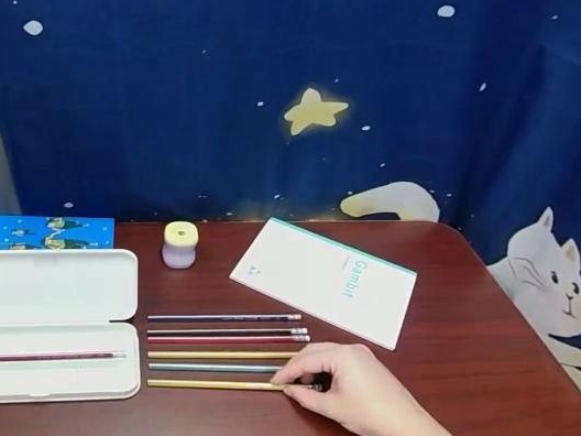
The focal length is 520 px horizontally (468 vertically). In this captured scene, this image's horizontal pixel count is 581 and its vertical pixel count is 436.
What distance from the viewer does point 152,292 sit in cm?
64.8

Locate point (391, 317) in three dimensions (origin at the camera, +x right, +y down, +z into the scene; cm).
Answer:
(11.4, 13.1, 69.1)

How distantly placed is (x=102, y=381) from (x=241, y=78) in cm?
39.1

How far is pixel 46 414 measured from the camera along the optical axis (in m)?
0.49

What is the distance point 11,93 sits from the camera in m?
0.51

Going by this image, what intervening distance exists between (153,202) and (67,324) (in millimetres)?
216

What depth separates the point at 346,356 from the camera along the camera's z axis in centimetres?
54.8

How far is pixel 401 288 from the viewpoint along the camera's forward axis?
2.402ft

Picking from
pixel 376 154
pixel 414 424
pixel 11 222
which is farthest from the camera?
pixel 376 154

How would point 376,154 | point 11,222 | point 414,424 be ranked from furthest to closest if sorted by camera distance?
point 376,154 > point 11,222 > point 414,424

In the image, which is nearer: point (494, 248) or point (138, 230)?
point (138, 230)

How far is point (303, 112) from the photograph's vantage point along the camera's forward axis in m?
0.65

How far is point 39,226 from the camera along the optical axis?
64.9 centimetres

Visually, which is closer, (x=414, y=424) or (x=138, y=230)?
(x=414, y=424)

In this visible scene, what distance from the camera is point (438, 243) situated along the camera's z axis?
82.9 centimetres

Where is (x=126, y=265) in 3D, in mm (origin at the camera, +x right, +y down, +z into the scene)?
(-183, 62, 572)

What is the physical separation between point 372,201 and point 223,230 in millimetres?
225

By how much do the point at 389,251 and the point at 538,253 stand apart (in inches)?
6.63

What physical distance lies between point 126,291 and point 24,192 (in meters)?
0.21

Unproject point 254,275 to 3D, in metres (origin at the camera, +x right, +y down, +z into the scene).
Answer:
(-0.047, 0.081, 0.686)

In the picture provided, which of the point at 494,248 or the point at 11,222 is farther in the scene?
the point at 494,248

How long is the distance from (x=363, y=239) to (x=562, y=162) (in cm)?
25.4

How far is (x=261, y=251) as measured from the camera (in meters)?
0.72
